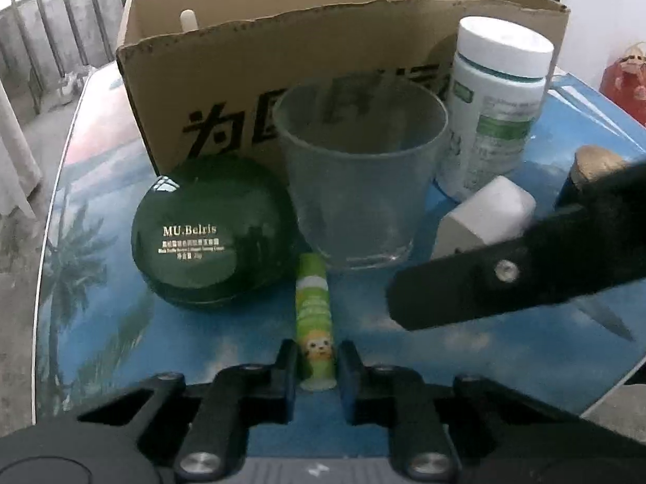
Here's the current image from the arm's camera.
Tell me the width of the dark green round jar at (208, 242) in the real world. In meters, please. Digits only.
0.076

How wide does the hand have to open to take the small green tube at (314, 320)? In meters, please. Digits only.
0.014

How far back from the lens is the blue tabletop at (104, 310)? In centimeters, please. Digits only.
19.5

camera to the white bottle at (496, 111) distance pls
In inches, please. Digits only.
6.7

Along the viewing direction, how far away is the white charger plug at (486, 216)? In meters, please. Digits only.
0.163

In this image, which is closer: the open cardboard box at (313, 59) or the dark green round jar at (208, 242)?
dark green round jar

